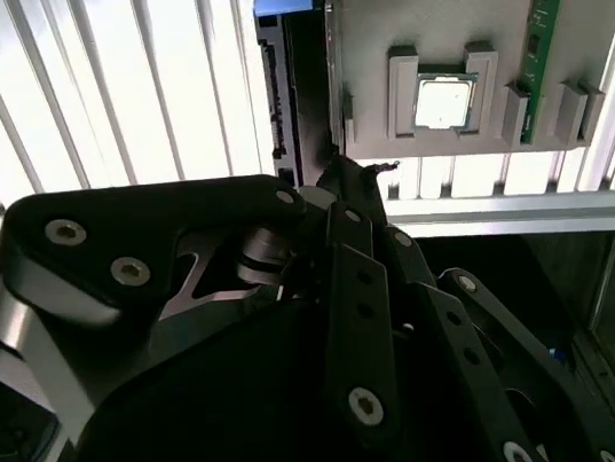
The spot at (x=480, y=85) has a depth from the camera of 28 centimetres.
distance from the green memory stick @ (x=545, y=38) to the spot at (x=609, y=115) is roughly 9 centimetres
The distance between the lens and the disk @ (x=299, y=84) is 15 centimetres.
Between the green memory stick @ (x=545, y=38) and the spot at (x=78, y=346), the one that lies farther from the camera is the green memory stick @ (x=545, y=38).
